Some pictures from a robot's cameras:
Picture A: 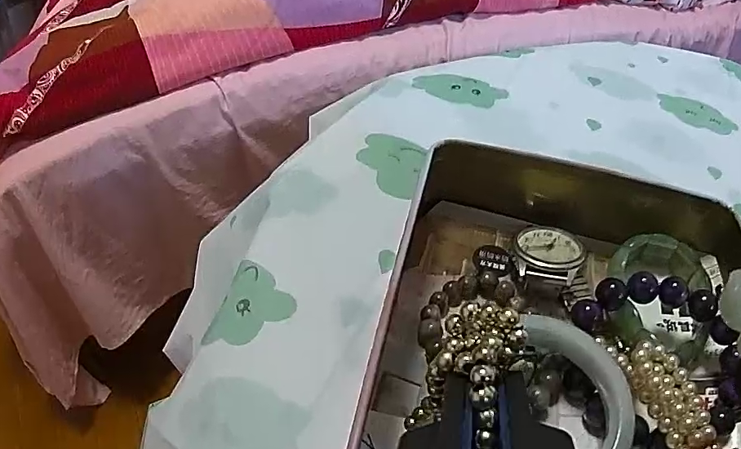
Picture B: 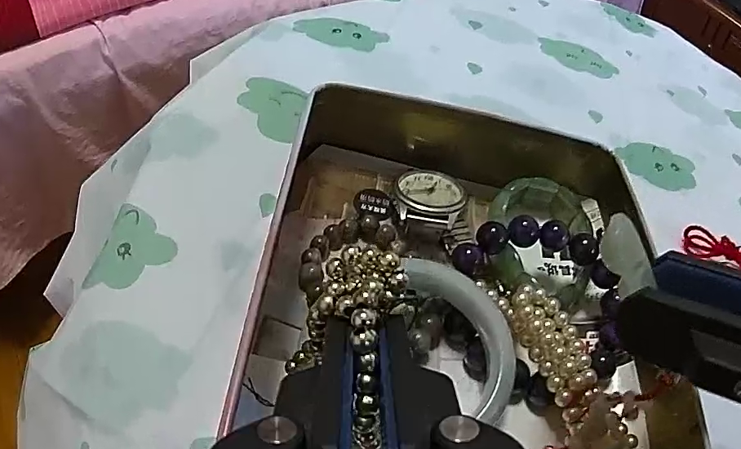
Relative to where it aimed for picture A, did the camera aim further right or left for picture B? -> Right
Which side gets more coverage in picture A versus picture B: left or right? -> Left
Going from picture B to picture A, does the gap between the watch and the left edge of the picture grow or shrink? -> Grow
